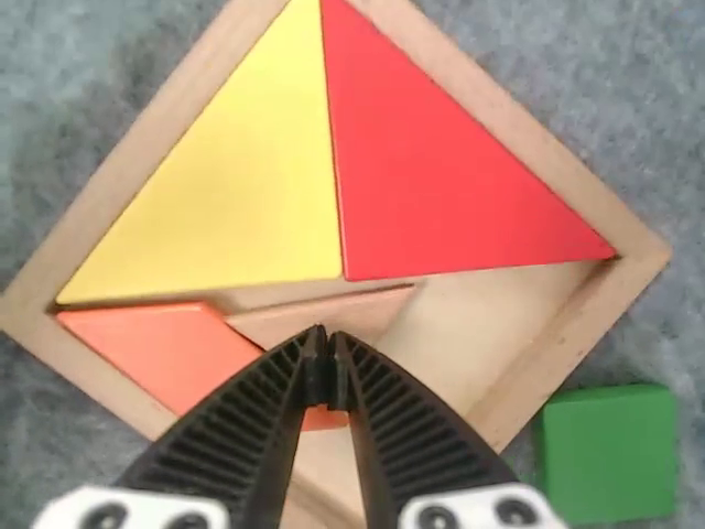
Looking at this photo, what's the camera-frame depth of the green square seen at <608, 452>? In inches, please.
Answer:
5.4 in.
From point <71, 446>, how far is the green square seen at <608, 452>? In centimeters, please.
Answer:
14.8 cm.
